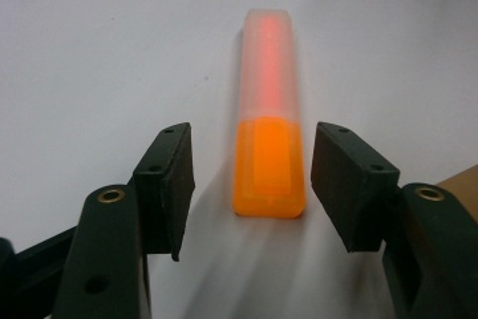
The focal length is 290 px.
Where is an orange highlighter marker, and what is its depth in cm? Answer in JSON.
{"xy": [270, 196], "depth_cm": 10.2}
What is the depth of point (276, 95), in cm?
12.4
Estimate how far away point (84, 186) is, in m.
0.118
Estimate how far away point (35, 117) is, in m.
0.137
